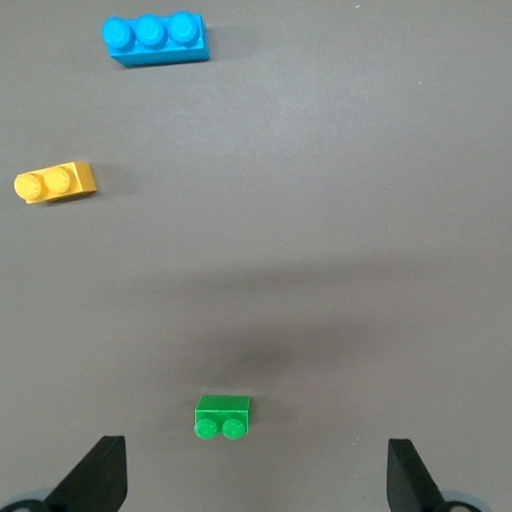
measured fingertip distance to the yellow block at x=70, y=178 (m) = 0.402
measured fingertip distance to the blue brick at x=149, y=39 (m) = 0.407
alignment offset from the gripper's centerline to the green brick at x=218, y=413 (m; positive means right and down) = [-0.073, 0.130]
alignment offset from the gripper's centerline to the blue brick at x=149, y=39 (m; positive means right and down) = [-0.121, -0.268]
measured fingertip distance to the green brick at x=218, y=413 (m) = 0.389
